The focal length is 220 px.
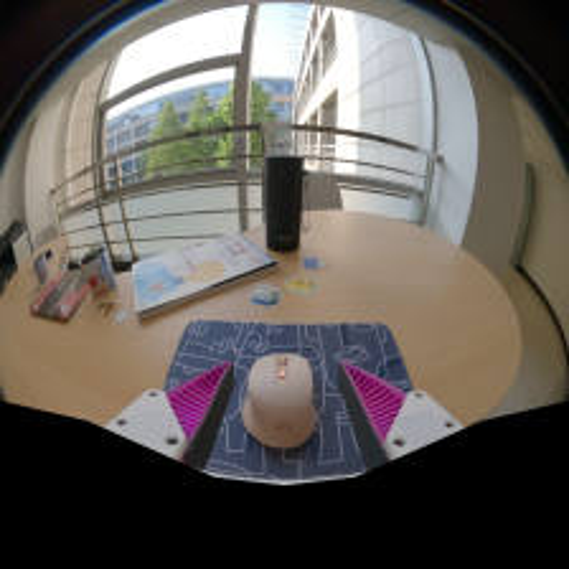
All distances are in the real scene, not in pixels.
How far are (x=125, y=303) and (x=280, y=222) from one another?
0.360m

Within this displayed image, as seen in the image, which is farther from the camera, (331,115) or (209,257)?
(331,115)

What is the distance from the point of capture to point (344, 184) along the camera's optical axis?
1591 mm

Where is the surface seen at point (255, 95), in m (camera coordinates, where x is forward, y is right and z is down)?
(1.188, -0.221, -1.409)

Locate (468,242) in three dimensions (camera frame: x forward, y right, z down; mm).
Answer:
(1199, 1373, -307)

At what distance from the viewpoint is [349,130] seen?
48.55 inches

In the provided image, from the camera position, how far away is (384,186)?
5.172 feet

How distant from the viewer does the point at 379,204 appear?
1.707 m

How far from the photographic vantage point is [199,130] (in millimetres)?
1239

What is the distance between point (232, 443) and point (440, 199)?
1987mm

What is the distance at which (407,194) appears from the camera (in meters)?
1.597

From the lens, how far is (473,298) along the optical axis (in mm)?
375

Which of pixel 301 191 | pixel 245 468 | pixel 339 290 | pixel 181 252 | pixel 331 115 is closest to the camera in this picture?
pixel 245 468

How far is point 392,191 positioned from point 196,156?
159.3 centimetres

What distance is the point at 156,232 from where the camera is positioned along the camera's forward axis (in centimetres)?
171.5

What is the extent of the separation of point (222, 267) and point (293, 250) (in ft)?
0.564

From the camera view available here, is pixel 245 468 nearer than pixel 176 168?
Yes

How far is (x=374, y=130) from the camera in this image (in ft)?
6.104

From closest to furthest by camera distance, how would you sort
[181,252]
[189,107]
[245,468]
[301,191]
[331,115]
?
1. [245,468]
2. [301,191]
3. [181,252]
4. [189,107]
5. [331,115]

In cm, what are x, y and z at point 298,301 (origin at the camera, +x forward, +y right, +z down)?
(36.5, 2.2, 2.8)

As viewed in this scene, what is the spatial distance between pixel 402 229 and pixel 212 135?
4.664 feet

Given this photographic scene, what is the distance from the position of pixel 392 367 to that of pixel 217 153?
5.534ft

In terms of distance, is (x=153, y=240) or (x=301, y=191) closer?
(x=301, y=191)
